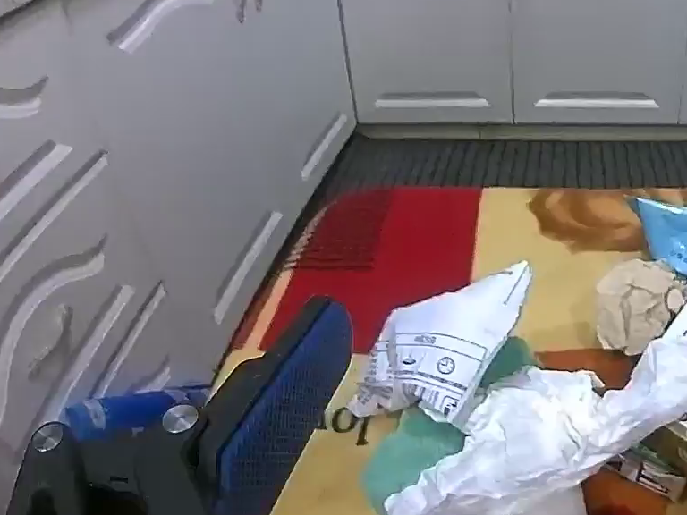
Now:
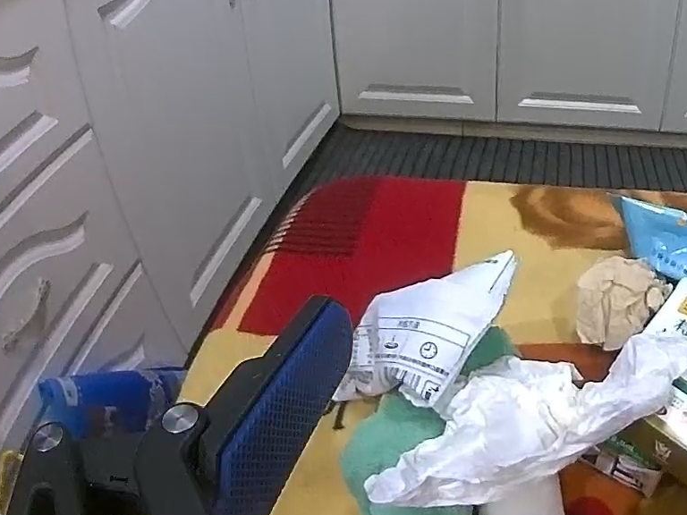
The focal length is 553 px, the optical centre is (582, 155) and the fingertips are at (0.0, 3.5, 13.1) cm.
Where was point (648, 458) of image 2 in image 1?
[673, 464]
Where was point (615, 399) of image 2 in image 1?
[636, 408]
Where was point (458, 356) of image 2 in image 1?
[476, 370]
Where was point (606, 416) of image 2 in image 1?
[626, 425]
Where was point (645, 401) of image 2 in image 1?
[666, 408]
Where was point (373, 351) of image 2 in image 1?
[392, 367]
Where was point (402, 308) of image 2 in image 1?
[419, 323]
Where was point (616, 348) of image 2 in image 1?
[638, 353]
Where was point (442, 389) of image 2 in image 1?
[461, 404]
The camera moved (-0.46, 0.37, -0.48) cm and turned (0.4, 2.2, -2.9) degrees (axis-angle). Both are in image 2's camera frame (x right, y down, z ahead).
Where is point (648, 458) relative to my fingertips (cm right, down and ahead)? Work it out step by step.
Match in image 1: (673, 464)
Lens distortion: too large to triangulate
Estimated depth ≈ 21.2 cm
Right of the camera ≈ 2.9 cm
Down from the camera ≈ 13.1 cm
Offset = (right, down, depth) - fingertips = (2.9, 13.1, 21.2) - (0.0, 3.5, 13.1) = (2.9, 9.6, 8.1) cm
Between the fingers? no
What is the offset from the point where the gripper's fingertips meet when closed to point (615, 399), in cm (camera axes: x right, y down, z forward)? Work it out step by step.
Match in image 1: (636, 408)
Lens distortion: too large to triangulate
Estimated depth ≈ 18.7 cm
Right of the camera ≈ 1.2 cm
Down from the camera ≈ 8.8 cm
Offset = (right, down, depth) - fingertips = (1.2, 8.8, 18.7) - (0.0, 3.5, 13.1) = (1.2, 5.3, 5.6) cm
Between the fingers? no
